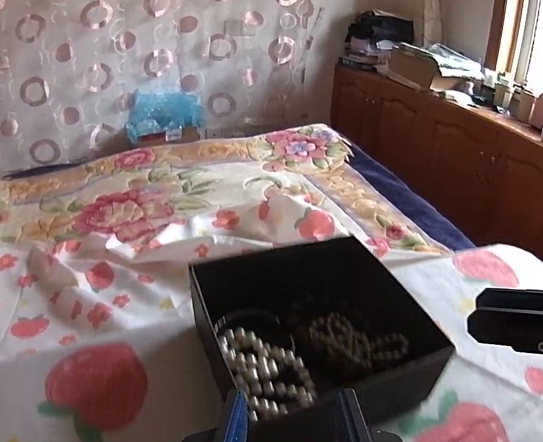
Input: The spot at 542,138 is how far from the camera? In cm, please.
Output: 115.2 centimetres
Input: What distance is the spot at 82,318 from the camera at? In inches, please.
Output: 23.7 inches
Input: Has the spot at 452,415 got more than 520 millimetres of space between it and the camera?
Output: no
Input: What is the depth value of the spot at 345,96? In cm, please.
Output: 214.9 centimetres
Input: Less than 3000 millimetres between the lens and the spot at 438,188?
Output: yes
